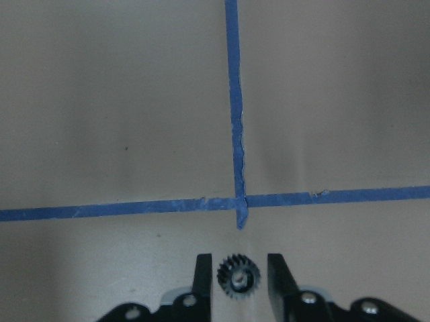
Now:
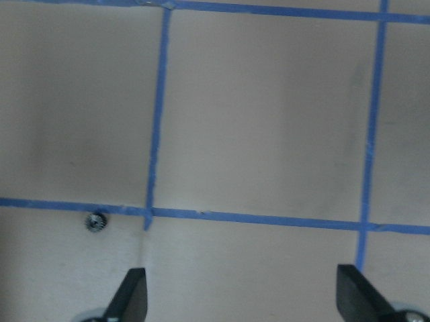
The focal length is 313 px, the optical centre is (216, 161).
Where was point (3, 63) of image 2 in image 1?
[45, 43]
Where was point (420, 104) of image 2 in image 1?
out of view
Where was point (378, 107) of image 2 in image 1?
out of view
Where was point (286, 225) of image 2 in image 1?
out of view
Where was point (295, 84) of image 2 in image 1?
out of view
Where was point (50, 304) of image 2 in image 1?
out of view
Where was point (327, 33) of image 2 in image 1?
out of view
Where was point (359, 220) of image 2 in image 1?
out of view
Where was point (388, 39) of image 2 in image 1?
out of view
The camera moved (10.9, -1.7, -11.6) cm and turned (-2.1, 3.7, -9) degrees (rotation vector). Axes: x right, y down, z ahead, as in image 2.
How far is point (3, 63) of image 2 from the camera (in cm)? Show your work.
In image 1: (45, 43)
Lens distortion: small
With the camera's turn undone = (45, 43) rotated by (2.1, -3.7, 9) degrees = (38, -3)
Shift in y = -3 - 63 = -66 px
Pixels from centre = -3 - 161 = -164 px
Depth = (focal length · move down - pixels from centre · move ahead) / shift = (313 · (-1.7) - (-164) · (-11.6)) / (-66) = (-532.1 - 1902.4) / (-66) = -2434.5 / (-66) = 36.9 cm
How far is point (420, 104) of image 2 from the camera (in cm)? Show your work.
In image 1: out of view, so can't triangulate
Depth by eye ≈ 36.8 cm
